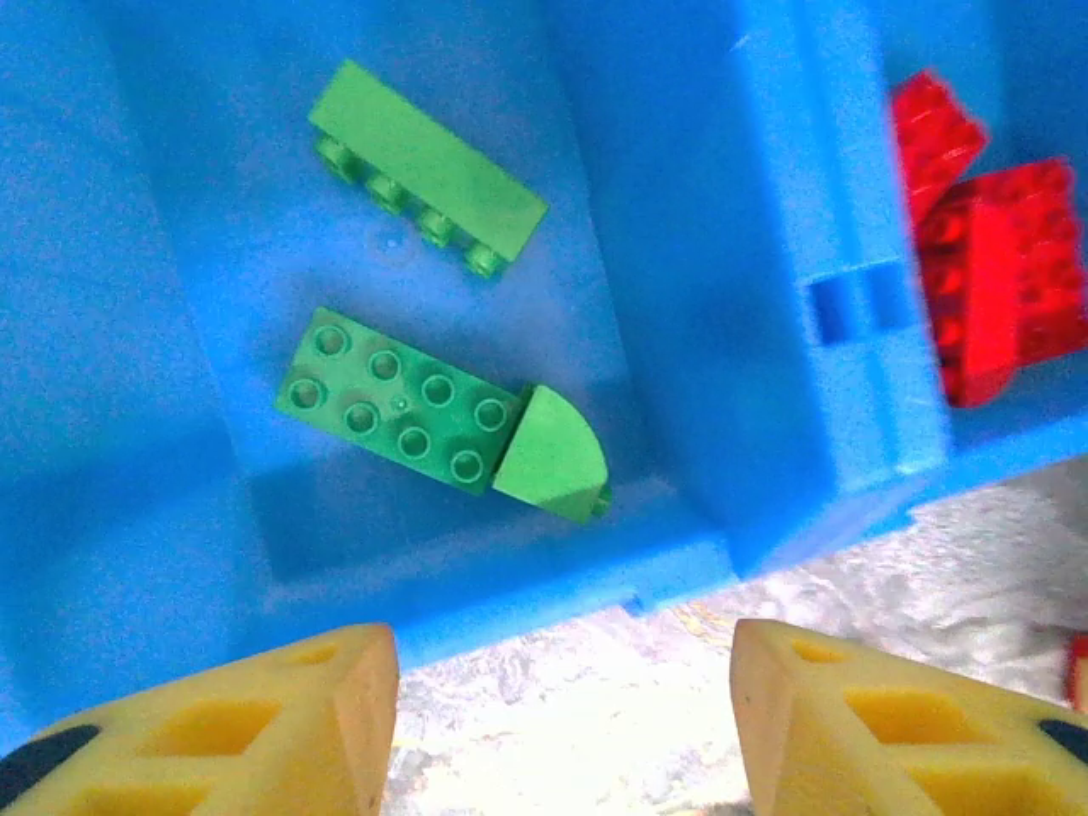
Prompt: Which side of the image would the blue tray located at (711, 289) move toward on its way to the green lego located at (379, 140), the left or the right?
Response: left

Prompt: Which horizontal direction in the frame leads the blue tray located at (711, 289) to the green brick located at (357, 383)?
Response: left

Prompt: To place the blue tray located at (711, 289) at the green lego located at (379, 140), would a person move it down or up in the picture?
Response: up

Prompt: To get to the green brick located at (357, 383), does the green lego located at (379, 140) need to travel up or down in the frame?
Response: down

